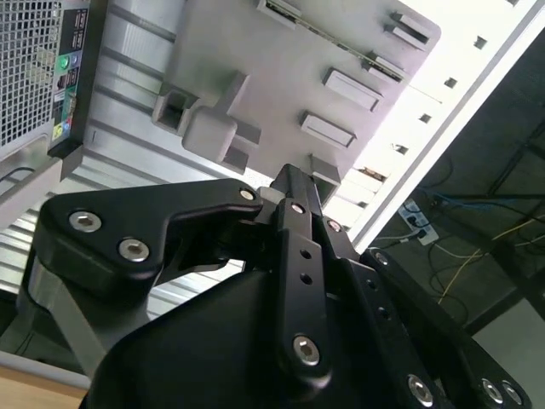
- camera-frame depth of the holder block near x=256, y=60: 0.320 m
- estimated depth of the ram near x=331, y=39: 0.306 m
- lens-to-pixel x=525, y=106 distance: 1.120 m
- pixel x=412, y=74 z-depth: 0.321 m
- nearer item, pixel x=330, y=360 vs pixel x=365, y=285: Pixel x=330, y=360
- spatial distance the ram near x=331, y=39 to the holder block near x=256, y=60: 0.072 m
